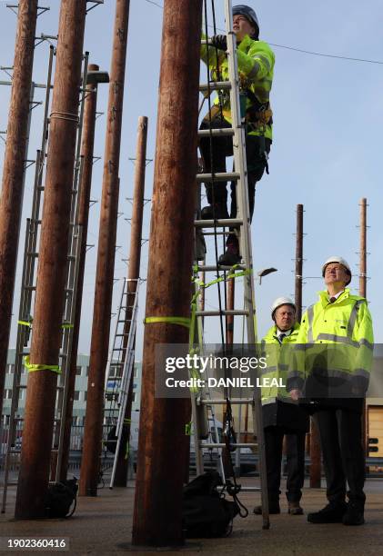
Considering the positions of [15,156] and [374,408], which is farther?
[374,408]

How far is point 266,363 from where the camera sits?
8.83 m

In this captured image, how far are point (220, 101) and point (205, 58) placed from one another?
0.46 m

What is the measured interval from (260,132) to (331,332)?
1.77 metres

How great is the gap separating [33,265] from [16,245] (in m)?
4.13

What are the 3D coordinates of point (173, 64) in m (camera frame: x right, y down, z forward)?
(-0.12, -1.46, 6.07)

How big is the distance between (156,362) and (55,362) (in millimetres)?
3140

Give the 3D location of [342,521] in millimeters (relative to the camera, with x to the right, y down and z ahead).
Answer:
(1194, 1931, 7043)

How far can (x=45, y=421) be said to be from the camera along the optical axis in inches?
336

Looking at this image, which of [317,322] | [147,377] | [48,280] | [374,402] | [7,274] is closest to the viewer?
[147,377]

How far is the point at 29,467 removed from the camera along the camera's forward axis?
8.44 metres

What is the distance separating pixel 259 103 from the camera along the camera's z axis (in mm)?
7457

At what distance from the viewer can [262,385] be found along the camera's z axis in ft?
29.5

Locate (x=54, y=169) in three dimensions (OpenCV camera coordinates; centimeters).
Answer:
(-139, -110, 899)

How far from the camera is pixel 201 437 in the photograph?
6.98 m

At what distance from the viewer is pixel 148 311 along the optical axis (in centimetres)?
582

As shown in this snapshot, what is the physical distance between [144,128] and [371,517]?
15.7 metres

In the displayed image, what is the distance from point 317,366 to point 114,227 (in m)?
8.89

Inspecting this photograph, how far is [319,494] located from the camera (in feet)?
48.5

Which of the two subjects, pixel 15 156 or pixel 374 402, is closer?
pixel 15 156

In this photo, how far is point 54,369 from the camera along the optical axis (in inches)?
337

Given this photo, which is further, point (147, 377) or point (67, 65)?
point (67, 65)

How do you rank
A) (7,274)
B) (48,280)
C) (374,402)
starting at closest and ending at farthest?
(48,280) < (7,274) < (374,402)
